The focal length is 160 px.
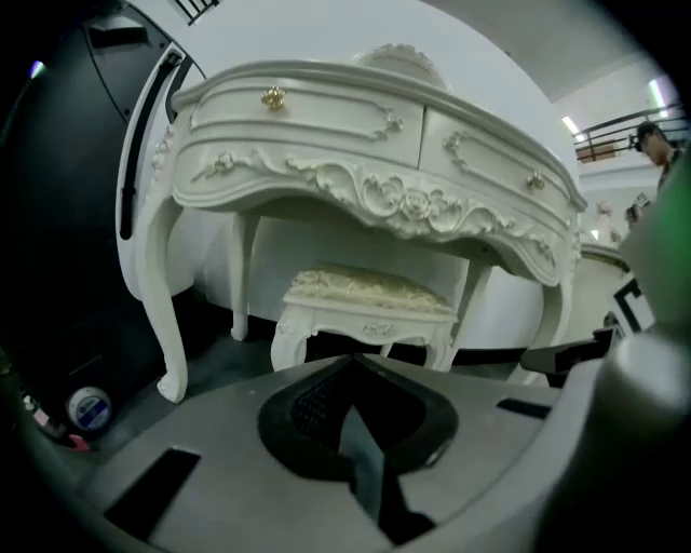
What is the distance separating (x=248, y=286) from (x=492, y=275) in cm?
111.6

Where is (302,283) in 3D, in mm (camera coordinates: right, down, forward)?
(-75, 12, 267)

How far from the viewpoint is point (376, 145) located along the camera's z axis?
17.0 centimetres

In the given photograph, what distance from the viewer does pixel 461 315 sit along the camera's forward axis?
0.580 meters

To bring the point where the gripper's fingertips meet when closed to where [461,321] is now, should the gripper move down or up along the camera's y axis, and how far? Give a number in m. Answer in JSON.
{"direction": "down", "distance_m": 0.131}

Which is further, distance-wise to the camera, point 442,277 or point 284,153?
point 442,277

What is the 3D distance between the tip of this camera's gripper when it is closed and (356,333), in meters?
0.189

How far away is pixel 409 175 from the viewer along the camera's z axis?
0.177 m

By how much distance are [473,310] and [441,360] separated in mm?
387

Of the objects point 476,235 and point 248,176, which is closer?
point 248,176

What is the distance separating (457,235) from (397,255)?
43.0 cm

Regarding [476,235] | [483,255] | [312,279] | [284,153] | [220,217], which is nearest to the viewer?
[284,153]

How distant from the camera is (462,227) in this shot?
7.24 inches

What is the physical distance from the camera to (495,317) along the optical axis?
669 millimetres

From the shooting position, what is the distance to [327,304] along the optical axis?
267 mm

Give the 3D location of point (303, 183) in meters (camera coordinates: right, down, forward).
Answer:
(-0.051, -0.109, 0.173)

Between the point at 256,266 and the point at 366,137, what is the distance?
0.624m

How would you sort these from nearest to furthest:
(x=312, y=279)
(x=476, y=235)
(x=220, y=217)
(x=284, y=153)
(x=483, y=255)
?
1. (x=284, y=153)
2. (x=476, y=235)
3. (x=312, y=279)
4. (x=483, y=255)
5. (x=220, y=217)

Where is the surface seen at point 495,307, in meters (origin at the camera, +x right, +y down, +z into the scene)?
(0.746, 0.158, 0.655)

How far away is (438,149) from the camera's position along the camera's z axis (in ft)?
0.560

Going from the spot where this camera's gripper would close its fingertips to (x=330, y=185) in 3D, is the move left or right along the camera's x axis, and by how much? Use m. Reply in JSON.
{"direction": "left", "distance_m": 0.028}

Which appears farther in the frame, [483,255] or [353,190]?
[483,255]

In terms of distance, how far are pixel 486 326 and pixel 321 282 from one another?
2.961 ft

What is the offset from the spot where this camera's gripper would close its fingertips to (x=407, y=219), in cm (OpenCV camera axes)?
(6.4, -12.1, 7.4)

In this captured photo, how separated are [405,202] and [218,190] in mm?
234

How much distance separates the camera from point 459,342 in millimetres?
587

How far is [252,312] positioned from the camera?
67.1 cm
